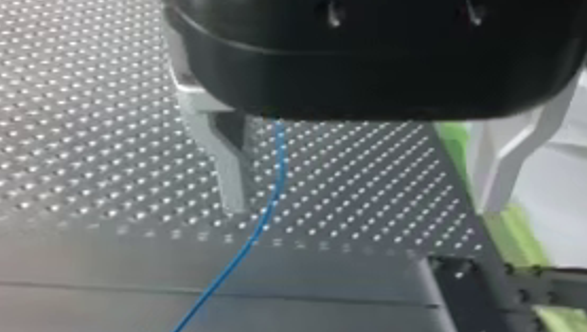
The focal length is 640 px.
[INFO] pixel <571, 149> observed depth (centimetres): 78
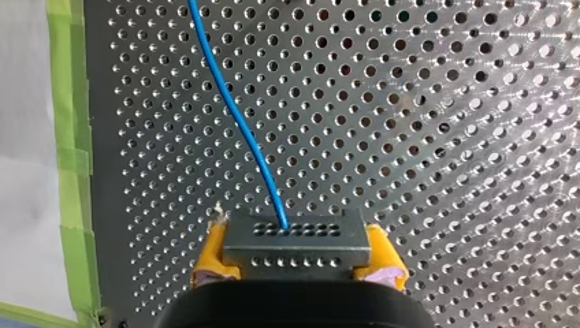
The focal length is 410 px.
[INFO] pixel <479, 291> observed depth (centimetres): 34
